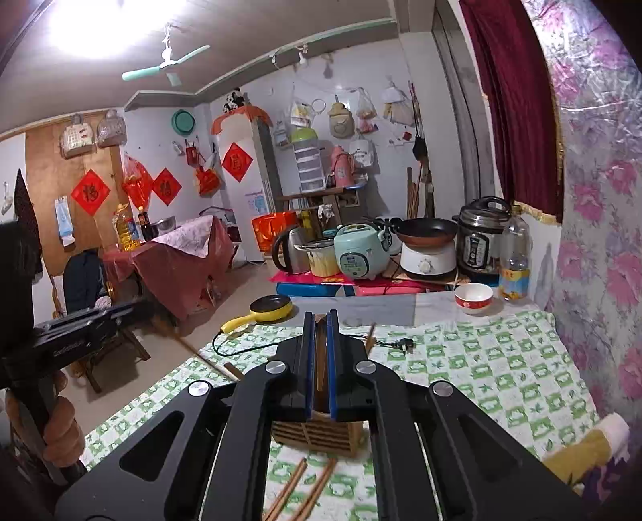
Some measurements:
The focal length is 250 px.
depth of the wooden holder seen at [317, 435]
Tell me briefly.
Approximately 0.9 feet.
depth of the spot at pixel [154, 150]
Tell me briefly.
Approximately 6.9 feet.
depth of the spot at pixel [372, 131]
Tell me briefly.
Approximately 7.0 feet.
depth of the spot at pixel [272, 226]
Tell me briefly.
Approximately 7.0 feet.
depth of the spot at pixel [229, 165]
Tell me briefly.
Approximately 8.0 feet.
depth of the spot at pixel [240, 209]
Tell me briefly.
Approximately 8.7 feet.
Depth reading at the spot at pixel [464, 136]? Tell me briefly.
Close to 5.6 feet.
